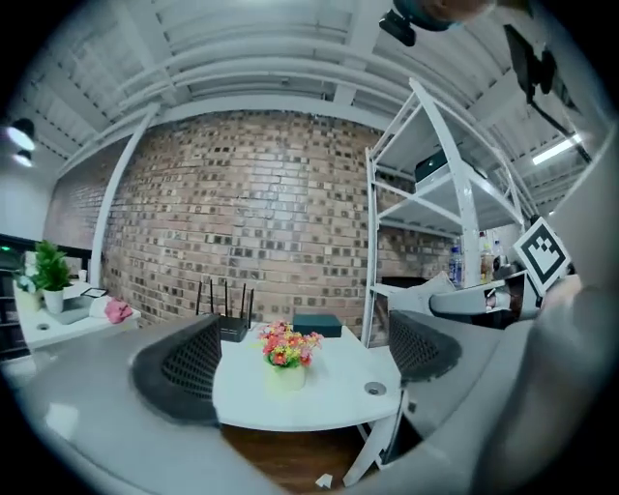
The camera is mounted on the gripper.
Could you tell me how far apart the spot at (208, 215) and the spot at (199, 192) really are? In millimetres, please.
Just about 185 millimetres.
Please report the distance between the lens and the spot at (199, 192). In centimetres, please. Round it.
79 centimetres.
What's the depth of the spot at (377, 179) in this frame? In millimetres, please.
It's 962 millimetres away.
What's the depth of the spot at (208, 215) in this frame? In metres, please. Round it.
Somewhere near 0.79 metres.
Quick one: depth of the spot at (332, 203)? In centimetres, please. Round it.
89 centimetres from the camera.
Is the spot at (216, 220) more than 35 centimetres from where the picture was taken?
Yes.
